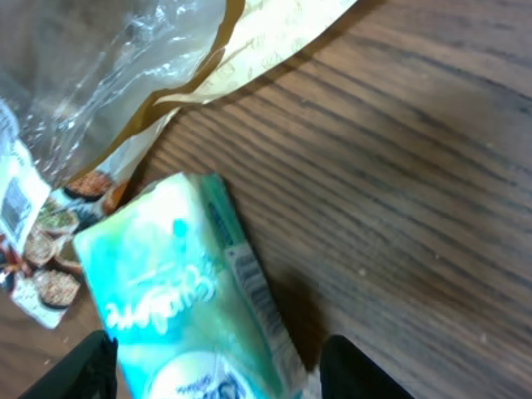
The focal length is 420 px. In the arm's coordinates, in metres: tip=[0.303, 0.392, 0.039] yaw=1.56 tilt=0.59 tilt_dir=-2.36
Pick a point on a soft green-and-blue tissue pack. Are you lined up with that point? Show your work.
Soft green-and-blue tissue pack: at (211, 363)
Where the gripper would land: (289, 308)
Error right in the picture ≈ -0.017 m
Error up in the picture ≈ -0.013 m
Picture right, in the arm's axes = (cos(yaw), sin(yaw)) = (cos(1.56), sin(1.56)) = (0.011, 1.000)
Picture up, in the arm's axes = (-sin(yaw), cos(yaw)) = (-1.000, 0.011)
Move = error right × picture right + error up × picture up = -0.017 × (0.011, 1.000) + (-0.013) × (-1.000, 0.011) = (0.013, -0.017) m
New position = tip + move = (0.303, 0.392) + (0.013, -0.017) = (0.316, 0.375) m
Length of the move = √(0.013² + (-0.017)²) = 0.021 m
Lined up (within 0.02 m)? 0.021 ≥ 0.02, so no
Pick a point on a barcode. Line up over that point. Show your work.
Barcode: at (17, 207)
Where the gripper would land: (289, 308)
Error right in the picture ≈ -0.094 m
Error up in the picture ≈ 0.030 m
Picture right, in the arm's axes = (cos(yaw), sin(yaw)) = (cos(1.56), sin(1.56)) = (0.011, 1.000)
Picture up, in the arm's axes = (-sin(yaw), cos(yaw)) = (-1.000, 0.011)
Move = error right × picture right + error up × picture up = -0.094 × (0.011, 1.000) + 0.030 × (-1.000, 0.011) = (-0.031, -0.094) m
New position = tip + move = (0.303, 0.392) + (-0.031, -0.094) = (0.272, 0.298) m
Length of the move = √((-0.031)² + (-0.094)²) = 0.099 m
Lined up before the move (within 0.02 m)? 0.099 ≥ 0.02, so no
